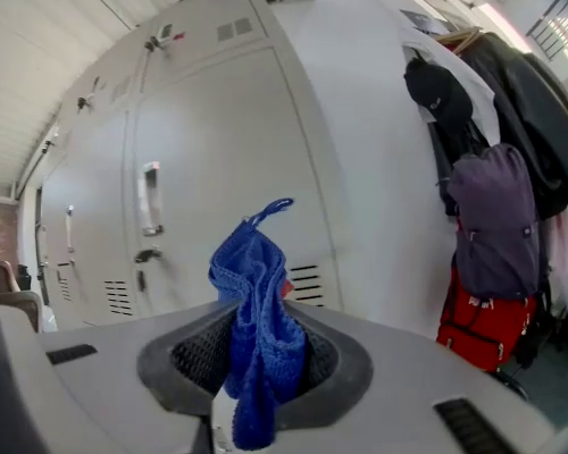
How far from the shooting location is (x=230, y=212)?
19.1 cm

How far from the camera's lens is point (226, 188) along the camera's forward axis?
19.1 cm

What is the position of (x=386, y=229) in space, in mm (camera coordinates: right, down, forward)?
(131, 4, 206)

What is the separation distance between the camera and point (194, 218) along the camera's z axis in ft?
0.637

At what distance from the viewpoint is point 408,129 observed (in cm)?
20.3

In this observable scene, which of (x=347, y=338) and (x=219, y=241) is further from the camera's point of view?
(x=219, y=241)

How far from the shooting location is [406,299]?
0.673 ft

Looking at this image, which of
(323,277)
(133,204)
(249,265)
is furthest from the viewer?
(133,204)

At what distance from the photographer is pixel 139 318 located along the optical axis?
200mm

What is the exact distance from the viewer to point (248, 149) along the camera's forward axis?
0.190 metres

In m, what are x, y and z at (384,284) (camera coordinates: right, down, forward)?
(0.132, 0.074, 0.206)

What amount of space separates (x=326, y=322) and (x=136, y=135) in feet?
1.178

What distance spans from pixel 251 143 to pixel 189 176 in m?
0.091

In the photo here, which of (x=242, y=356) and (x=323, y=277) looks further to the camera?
(x=323, y=277)

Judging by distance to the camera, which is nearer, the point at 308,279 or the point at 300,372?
the point at 300,372

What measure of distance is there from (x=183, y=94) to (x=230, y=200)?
0.201 meters

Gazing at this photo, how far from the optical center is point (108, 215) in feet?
0.682

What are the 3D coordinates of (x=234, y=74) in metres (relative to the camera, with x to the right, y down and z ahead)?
(-0.067, -0.226, 0.194)

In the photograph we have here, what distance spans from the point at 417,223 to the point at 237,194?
0.769 feet

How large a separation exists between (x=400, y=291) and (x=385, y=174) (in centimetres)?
15.5

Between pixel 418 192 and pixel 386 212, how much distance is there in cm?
5.9

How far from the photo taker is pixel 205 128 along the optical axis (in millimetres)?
195

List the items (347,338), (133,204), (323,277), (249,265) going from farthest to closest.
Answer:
(133,204), (323,277), (249,265), (347,338)
